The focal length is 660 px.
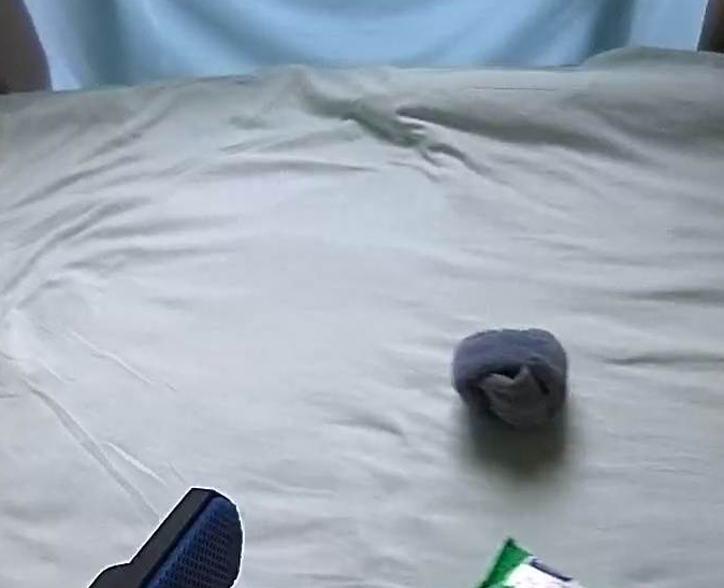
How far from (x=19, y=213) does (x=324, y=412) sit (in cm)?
52.7

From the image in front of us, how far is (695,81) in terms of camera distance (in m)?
0.70

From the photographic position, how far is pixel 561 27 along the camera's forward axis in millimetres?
1011

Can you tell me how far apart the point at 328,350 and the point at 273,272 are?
0.375 feet

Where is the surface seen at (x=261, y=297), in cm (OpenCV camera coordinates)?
(-9.7, 0.3, 63.0)

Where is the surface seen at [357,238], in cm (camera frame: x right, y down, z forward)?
(-0.5, -5.6, 66.2)

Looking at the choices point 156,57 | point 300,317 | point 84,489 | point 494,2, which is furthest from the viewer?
point 156,57

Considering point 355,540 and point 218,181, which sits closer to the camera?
point 355,540

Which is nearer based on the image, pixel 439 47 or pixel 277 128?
pixel 277 128

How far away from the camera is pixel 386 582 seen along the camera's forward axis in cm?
44.0

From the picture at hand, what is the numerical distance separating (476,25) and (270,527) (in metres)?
0.87

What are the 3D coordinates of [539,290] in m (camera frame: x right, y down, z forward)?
(0.162, -0.003, 0.591)

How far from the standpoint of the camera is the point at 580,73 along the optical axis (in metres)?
0.74

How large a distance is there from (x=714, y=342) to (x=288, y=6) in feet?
2.83

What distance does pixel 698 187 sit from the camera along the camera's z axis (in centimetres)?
64.2

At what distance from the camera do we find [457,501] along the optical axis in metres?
0.47

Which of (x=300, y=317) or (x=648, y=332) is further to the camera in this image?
(x=300, y=317)

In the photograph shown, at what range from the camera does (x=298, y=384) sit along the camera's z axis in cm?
56.2

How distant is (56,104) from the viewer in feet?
3.02

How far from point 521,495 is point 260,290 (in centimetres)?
31.2

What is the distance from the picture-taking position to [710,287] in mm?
559

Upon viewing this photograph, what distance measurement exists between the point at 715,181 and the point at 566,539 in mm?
441

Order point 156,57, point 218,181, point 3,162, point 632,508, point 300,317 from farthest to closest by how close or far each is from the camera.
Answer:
point 156,57, point 3,162, point 218,181, point 300,317, point 632,508
